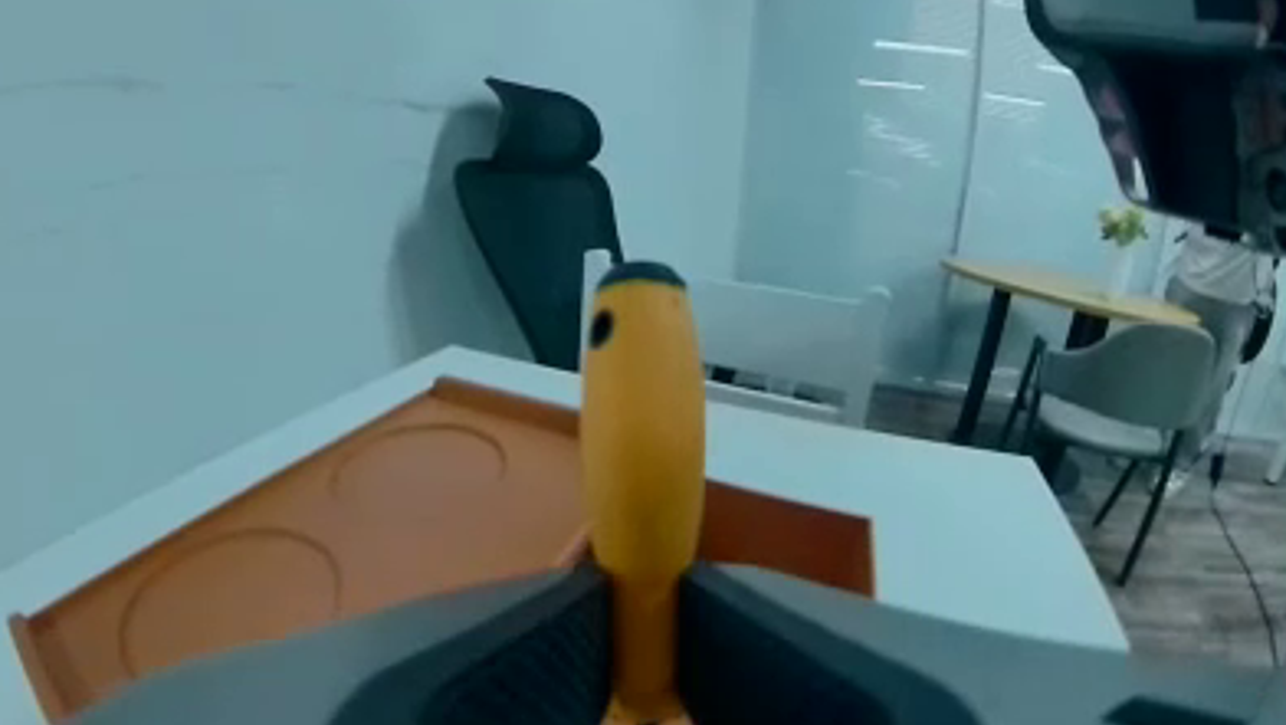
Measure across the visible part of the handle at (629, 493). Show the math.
Real size ~ 2.6 cm
Edges: (582, 493), (703, 493)
Size in pixels = 703 - 582 = 121 px
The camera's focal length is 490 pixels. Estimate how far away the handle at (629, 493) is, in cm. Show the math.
Distance = focal length * real size / size in pixels = 490 * 2.6 / 121 = 10.5 cm
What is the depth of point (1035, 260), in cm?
201.4
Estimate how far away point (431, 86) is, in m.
0.77
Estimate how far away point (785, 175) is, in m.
2.32
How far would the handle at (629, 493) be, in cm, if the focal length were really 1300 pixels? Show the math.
Distance = focal length * real size / size in pixels = 1300 * 2.6 / 121 = 27.9 cm
